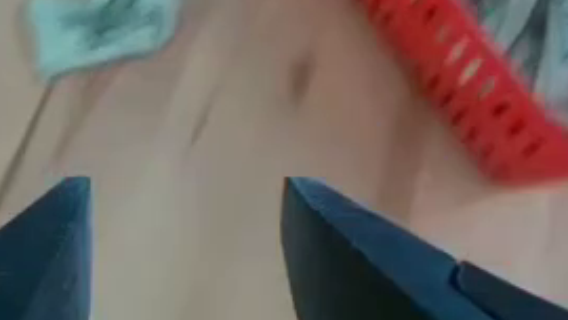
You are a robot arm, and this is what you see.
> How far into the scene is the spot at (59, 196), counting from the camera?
Around 3.8 inches.
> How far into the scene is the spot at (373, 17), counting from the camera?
Around 10.2 inches.
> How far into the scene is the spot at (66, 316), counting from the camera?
Around 3.3 inches.
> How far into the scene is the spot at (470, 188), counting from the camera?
Around 9.9 inches.
